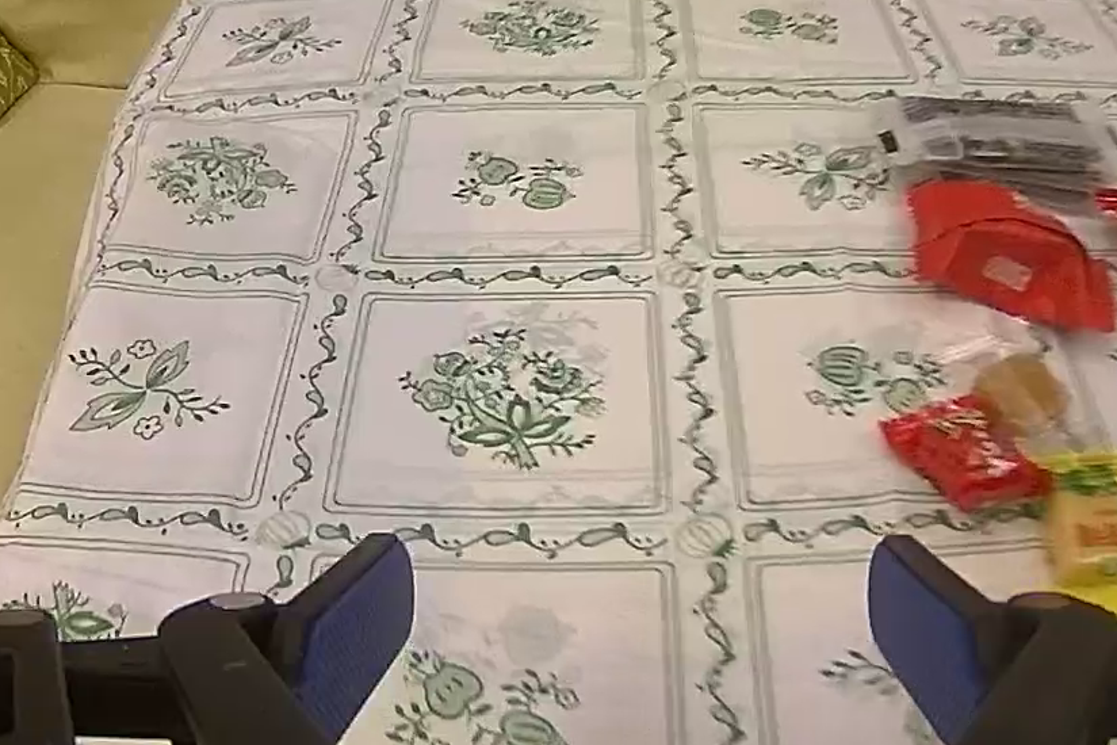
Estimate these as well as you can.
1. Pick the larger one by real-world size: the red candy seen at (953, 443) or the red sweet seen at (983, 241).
red sweet
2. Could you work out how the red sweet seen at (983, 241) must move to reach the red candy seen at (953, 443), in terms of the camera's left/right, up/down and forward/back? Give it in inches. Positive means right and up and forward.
[-0.8, -2.0, -1.5]
